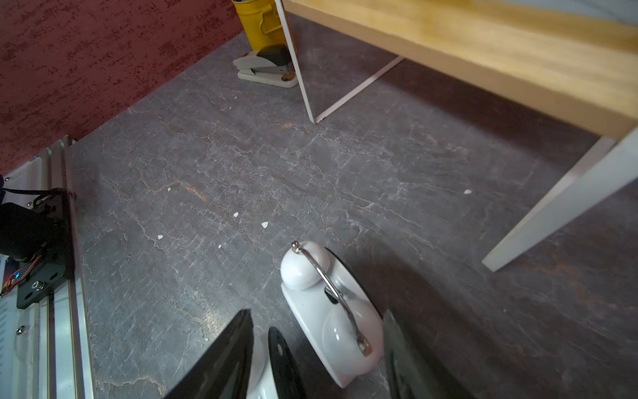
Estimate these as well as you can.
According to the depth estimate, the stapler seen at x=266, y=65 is 0.422 metres from the camera.
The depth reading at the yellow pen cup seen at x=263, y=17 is 0.396 metres.
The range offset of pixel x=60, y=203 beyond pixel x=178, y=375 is 0.169 metres.
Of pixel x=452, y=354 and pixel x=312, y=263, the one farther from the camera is pixel x=452, y=354.
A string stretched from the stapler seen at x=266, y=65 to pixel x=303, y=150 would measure 0.198 metres.
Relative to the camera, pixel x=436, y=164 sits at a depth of 0.276 metres.
